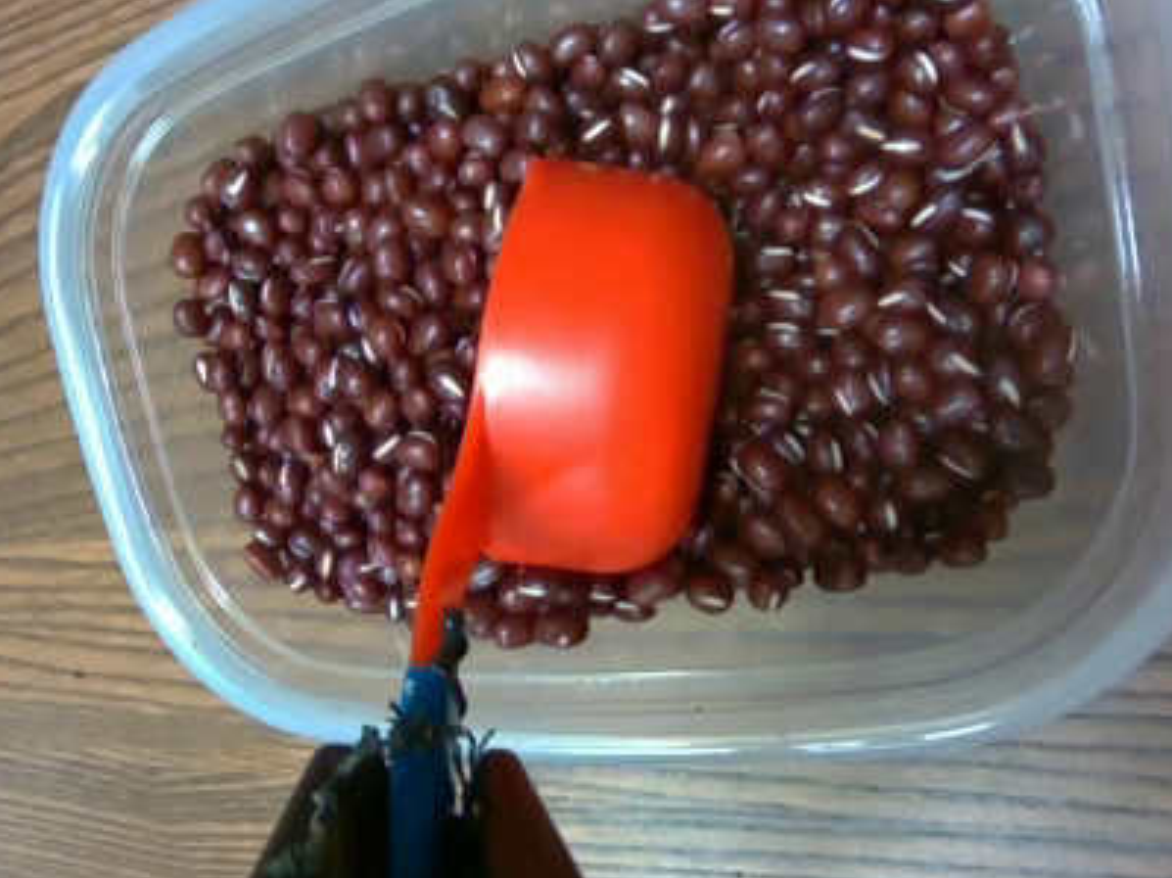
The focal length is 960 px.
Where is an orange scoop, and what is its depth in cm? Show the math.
Position in the image: (577, 480)
Opposite edges: (471, 405), (703, 459)
Size in the image = sqrt((703 - 471)**2 + (459 - 405)**2) = 238 px
Physical size ~ 3.4 cm
Depth = focal length * physical size / size in the image = 960 * 3.4 / 238 = 13.7 cm
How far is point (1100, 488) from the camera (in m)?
0.16
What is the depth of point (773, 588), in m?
0.15
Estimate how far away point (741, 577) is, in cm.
15.0
